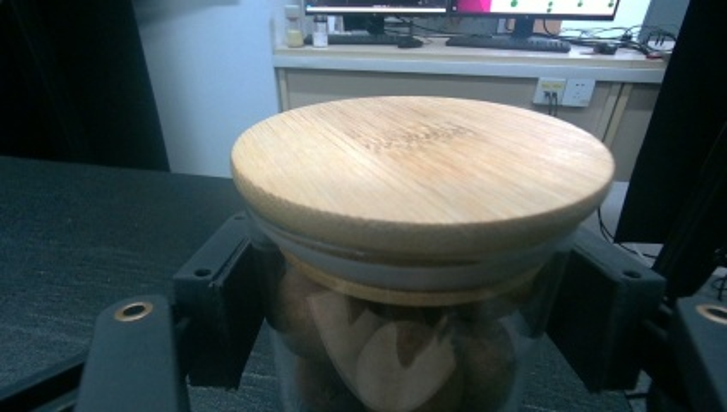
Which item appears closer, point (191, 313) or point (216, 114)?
point (191, 313)

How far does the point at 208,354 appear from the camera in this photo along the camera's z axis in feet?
0.236

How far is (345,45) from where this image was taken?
4.754ft

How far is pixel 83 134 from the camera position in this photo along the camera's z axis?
137.1cm

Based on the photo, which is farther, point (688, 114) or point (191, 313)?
point (688, 114)

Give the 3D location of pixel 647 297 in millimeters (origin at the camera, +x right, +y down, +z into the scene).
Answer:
(52, 17, 67)

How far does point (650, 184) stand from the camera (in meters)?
1.103

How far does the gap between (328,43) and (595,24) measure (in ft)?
3.395

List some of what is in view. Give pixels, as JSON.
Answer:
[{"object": "glass jar", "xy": [403, 344]}]

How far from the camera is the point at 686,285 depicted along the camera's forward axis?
3.690 ft

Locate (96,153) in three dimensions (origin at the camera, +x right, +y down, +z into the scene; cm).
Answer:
(-101.1, -20.4, 140.8)

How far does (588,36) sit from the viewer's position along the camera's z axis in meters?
1.416

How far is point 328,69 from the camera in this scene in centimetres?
139.8

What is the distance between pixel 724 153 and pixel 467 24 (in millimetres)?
959

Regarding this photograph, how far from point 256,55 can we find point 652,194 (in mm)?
1424

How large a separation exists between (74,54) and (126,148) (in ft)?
1.111

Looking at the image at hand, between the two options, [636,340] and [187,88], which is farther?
[187,88]

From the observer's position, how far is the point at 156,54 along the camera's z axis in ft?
4.914
